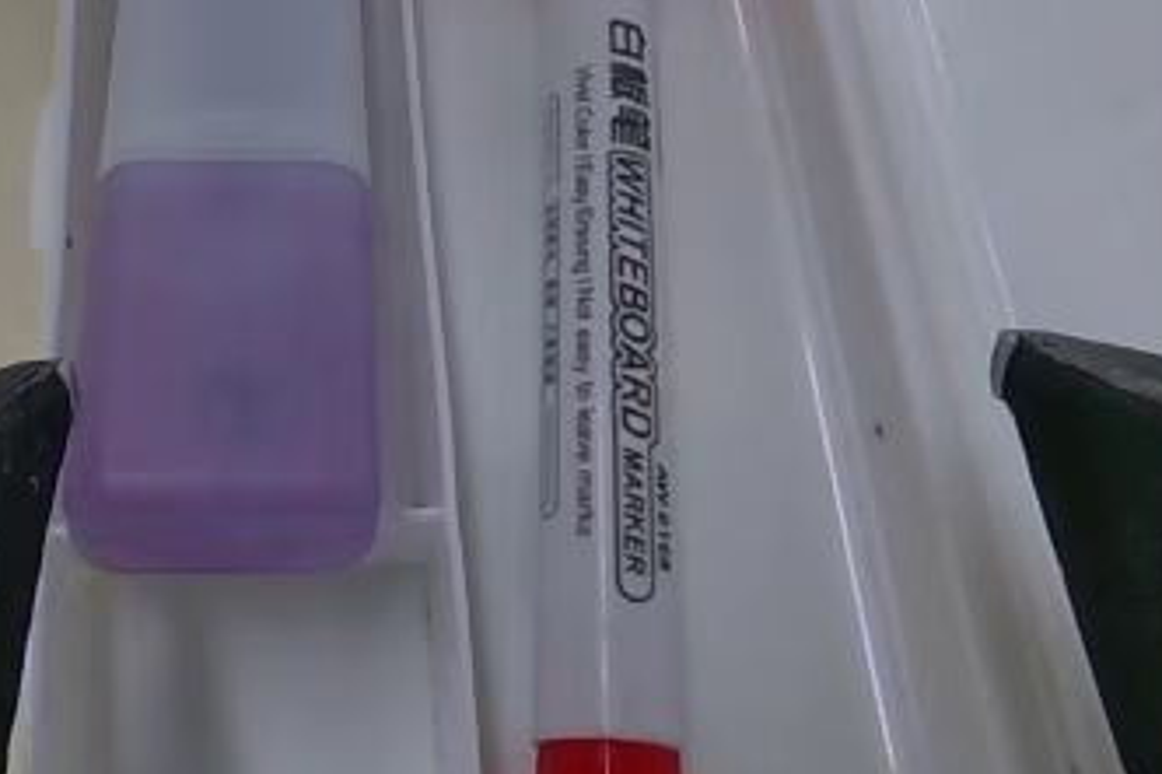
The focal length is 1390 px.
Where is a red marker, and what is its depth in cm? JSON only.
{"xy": [610, 688], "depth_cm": 12.8}
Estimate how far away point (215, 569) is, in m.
0.127
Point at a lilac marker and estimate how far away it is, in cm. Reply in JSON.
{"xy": [229, 397], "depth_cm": 12.6}
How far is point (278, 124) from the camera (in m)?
0.140
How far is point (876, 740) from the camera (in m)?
0.138
